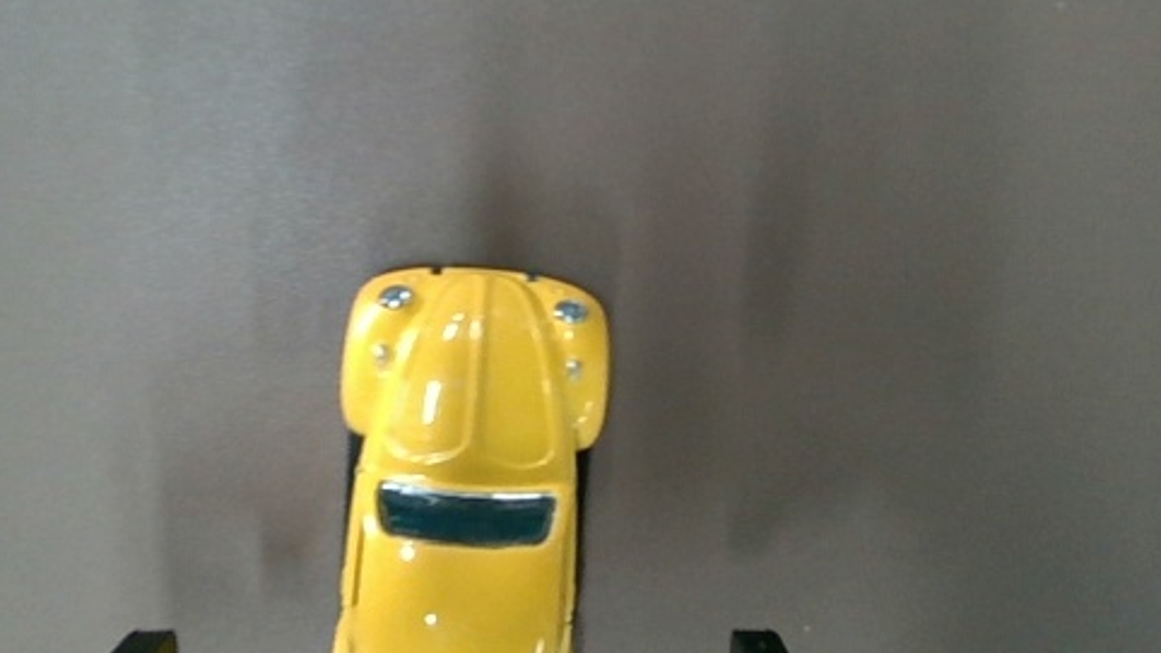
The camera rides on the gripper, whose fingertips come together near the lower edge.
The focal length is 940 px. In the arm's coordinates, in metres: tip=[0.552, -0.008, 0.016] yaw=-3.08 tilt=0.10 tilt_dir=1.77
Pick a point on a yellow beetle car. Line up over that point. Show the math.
Yellow beetle car: pixel (456, 538)
Going straight down, the gripper lands at: (457, 647)
Gap right in the picture ≈ 0.001 m
Gap up in the picture ≈ 0.025 m
Picture right, in the arm's axes = (cos(yaw), sin(yaw)) = (cos(-3.08), sin(-3.08)) = (-0.998, -0.062)
Picture up, in the arm's axes = (-sin(yaw), cos(yaw)) = (0.062, -0.998)
Move = gap right · picture right + gap up · picture up = 0.001 · (-0.998, -0.062) + 0.025 · (0.062, -0.998) = (0.001, -0.025) m
Goal = tip + move = (0.552, -0.008) + (0.001, -0.025) = (0.553, -0.033) m
Length of the move = √(0.001² + (-0.025)²) = 0.025 m
Already lined up (within 0.02 m)? 0.025 ≥ 0.02, so no
